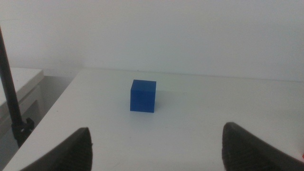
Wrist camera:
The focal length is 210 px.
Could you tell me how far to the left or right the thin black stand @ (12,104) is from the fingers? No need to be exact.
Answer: 29 centimetres left
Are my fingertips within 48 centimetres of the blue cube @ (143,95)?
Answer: yep
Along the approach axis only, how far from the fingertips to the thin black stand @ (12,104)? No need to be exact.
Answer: approx. 29 centimetres
